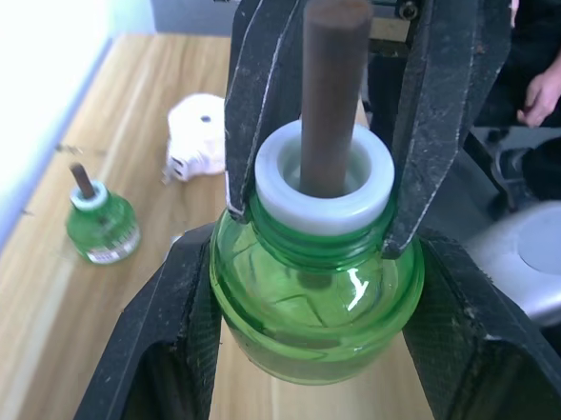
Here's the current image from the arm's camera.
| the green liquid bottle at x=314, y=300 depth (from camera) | 65 millimeters |
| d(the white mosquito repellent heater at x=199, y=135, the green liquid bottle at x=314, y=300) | 269 millimeters |
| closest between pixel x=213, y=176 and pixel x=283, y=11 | pixel x=283, y=11 |
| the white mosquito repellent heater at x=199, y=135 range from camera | 312 millimeters |
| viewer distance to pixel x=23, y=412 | 197 millimeters |
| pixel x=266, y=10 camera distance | 76 millimeters |
